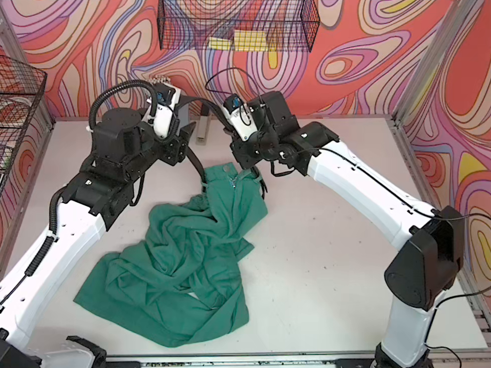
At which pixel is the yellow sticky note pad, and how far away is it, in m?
(242, 44), 0.854 m
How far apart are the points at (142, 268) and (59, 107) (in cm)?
67.7
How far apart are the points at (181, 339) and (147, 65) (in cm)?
75.5
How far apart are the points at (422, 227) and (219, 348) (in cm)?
51.3
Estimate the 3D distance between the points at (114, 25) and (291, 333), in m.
0.90
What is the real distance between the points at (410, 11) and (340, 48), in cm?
19.6
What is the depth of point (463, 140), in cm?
96.1
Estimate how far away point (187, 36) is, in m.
1.04
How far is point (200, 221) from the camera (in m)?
0.89
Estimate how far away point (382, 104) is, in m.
1.25
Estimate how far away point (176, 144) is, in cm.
63.8
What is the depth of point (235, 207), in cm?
87.9
